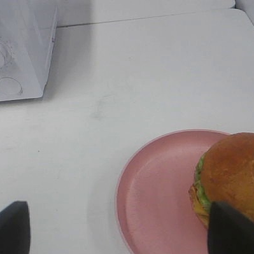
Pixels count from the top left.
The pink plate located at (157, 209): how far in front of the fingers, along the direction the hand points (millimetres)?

225 millimetres

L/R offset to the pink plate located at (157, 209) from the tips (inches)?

2.0 inches to the right

